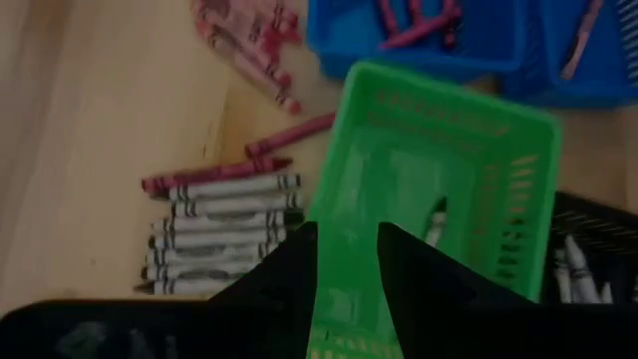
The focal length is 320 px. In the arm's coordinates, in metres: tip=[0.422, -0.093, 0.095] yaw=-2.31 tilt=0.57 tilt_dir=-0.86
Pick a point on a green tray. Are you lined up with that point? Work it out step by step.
Green tray: pixel (438, 171)
Spot straight below the gripper: (327, 246)
Gap right in the picture ≈ 0.072 m
Gap up in the picture ≈ 0.047 m
Picture right, in the arm's axes = (cos(yaw), sin(yaw)) = (cos(-2.31), sin(-2.31)) = (-0.674, -0.739)
Picture up, in the arm's axes = (-sin(yaw), cos(yaw)) = (0.739, -0.674)
Move = gap right × picture right + gap up × picture up = 0.072 × (-0.674, -0.739) + 0.047 × (0.739, -0.674) = (-0.014, -0.085) m
New position = tip + move = (0.422, -0.093) + (-0.014, -0.085) = (0.408, -0.178) m
Distance to move = √((-0.014)² + (-0.085)²) = 0.086 m
Lined up (within 0.02 m)? 0.086 ≥ 0.02, so no
